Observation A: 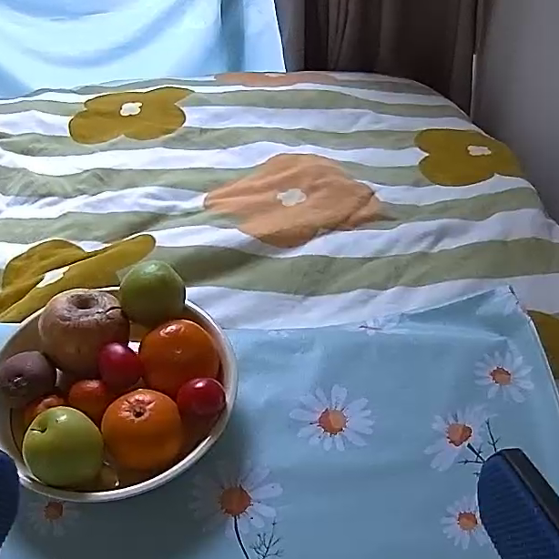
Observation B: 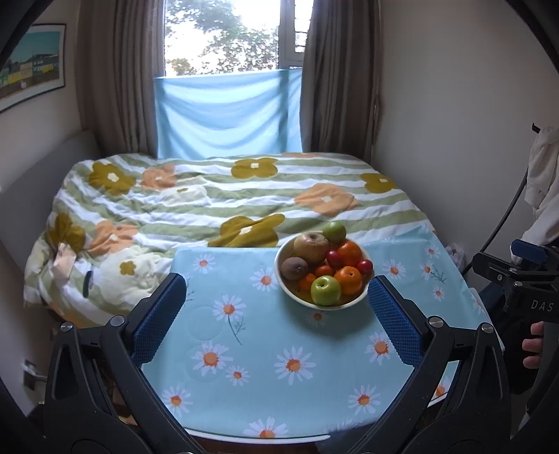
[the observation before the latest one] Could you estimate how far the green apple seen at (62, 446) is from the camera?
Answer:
33.5 cm.
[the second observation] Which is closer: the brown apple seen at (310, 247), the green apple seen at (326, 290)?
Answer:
The green apple is closer to the camera.
